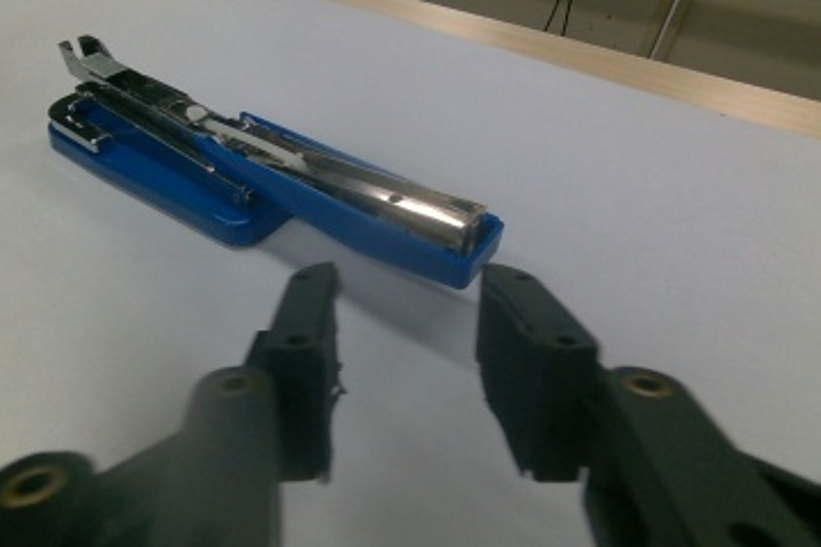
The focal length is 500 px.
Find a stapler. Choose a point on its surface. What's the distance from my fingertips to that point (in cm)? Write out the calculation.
Where the fingertips would meet: at (403, 301), depth ≈ 11.2 cm
Stapler: at (231, 174), depth ≈ 18.3 cm
Ahead = object depth - fingertip depth = 18.3 - 11.2 = 7.1 cm
Right of the fingertips ≈ -5.8 cm
Down from the fingertips ≈ -4.3 cm
Total distance = √(ahead² + right² + down²) = √(7.1² + (-5.8)² + (-4.3)²) = 10.1 cm
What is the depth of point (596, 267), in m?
0.182
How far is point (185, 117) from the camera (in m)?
0.193
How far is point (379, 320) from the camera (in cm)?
16.4
